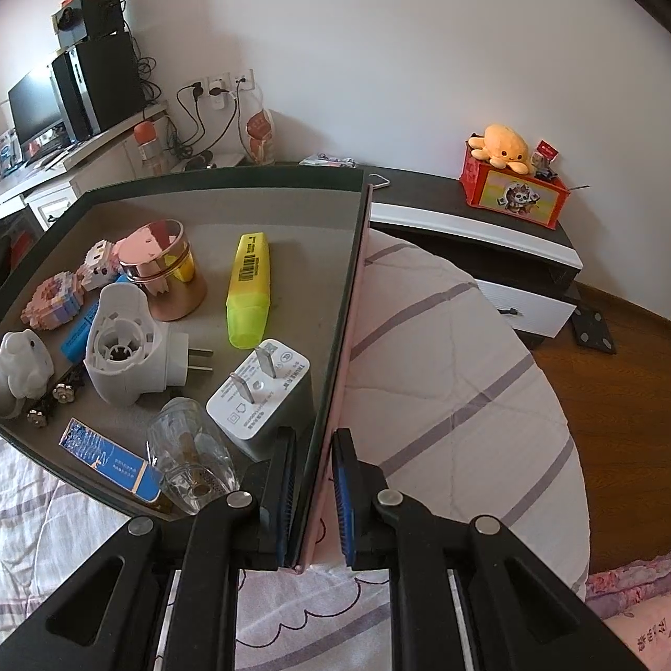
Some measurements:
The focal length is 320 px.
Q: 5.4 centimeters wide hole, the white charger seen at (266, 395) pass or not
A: yep
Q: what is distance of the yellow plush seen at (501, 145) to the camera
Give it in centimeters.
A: 63.6 centimeters
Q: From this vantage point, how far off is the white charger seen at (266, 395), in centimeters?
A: 11.4 centimeters
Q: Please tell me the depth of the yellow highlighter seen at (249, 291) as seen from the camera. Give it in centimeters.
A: 18.4 centimeters
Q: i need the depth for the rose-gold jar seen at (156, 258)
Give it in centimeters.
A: 15.7 centimeters
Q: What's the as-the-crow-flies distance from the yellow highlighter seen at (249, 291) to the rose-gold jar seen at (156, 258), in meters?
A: 0.058 meters
